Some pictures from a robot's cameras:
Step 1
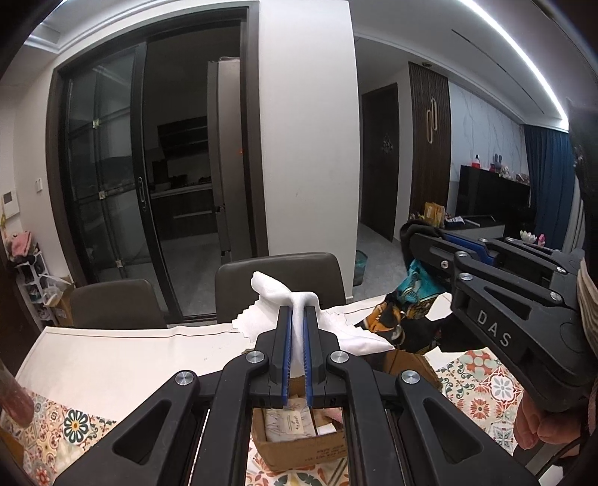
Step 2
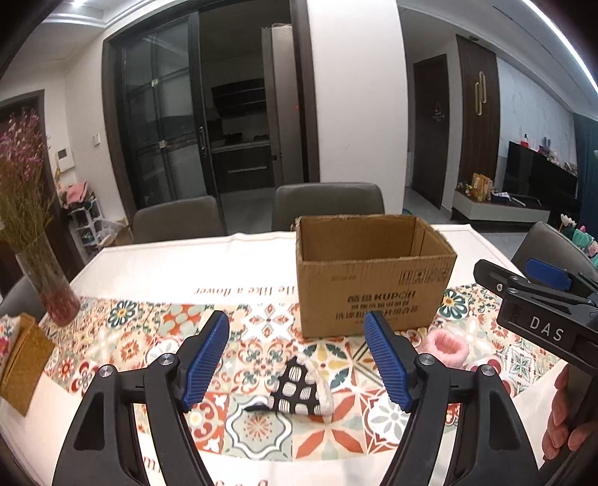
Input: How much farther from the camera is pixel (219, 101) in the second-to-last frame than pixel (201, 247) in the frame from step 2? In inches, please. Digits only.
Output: 19.6
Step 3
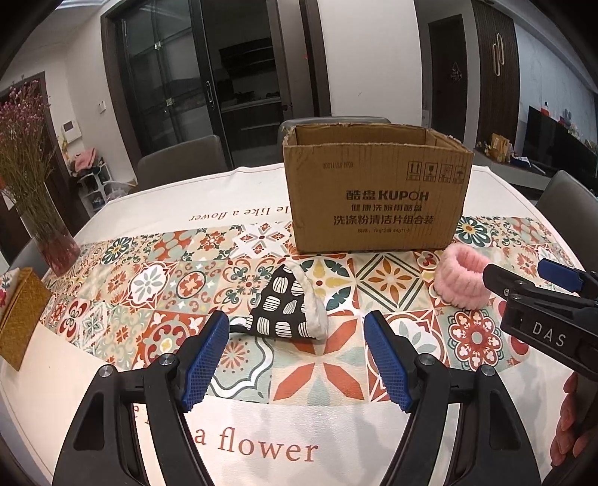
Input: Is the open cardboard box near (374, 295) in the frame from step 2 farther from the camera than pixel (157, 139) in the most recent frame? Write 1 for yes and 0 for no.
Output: 0
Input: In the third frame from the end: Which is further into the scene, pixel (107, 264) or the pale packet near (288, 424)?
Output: pixel (107, 264)
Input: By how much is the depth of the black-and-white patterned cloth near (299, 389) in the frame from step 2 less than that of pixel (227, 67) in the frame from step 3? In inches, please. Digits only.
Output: 88.9
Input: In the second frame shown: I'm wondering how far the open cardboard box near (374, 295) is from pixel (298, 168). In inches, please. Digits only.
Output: 54.3
